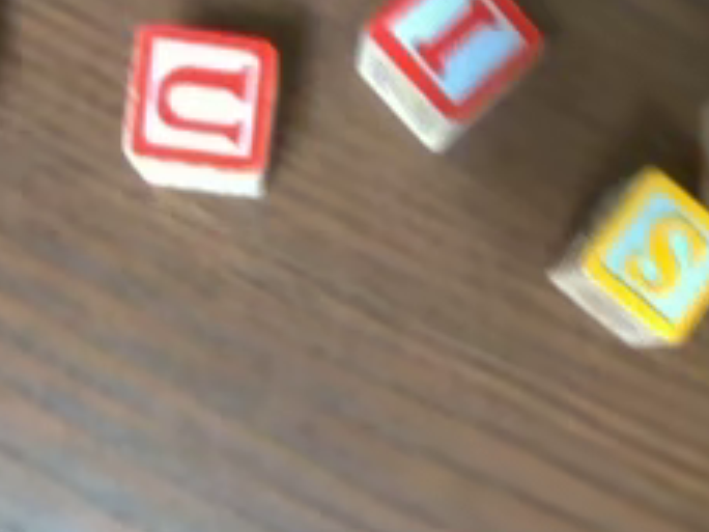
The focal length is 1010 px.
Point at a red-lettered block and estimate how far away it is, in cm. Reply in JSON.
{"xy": [203, 70], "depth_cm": 22.1}
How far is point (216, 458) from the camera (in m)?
0.25
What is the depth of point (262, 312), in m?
0.25
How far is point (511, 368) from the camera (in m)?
0.26
